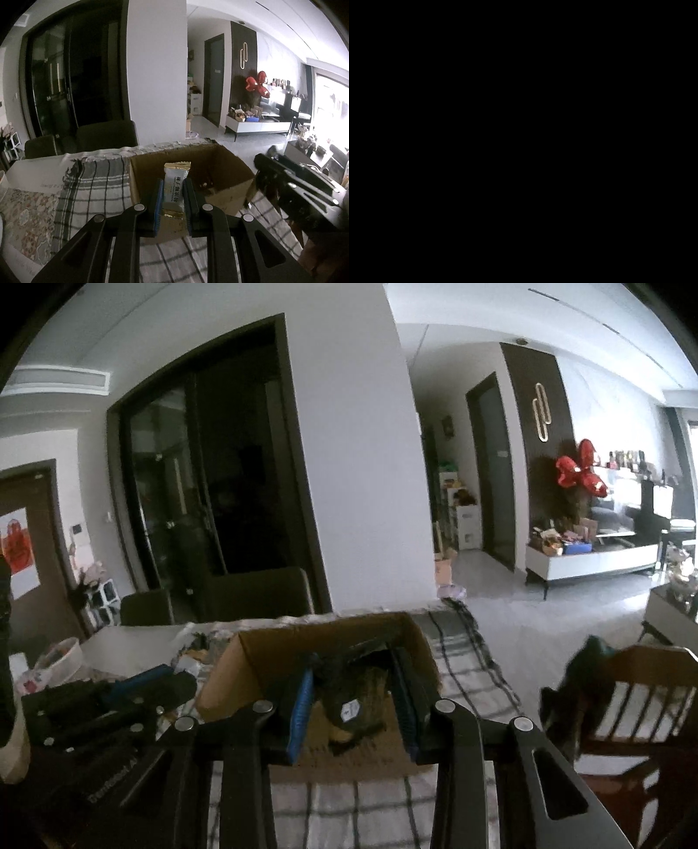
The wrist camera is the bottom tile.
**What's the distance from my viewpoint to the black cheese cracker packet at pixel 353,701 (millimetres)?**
104 millimetres.

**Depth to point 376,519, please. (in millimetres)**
1344 millimetres.

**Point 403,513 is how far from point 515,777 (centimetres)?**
136.1 centimetres.

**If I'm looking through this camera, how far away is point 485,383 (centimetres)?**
201.7 centimetres.

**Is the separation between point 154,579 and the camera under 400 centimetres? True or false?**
True.

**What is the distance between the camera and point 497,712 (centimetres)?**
30.4 centimetres.

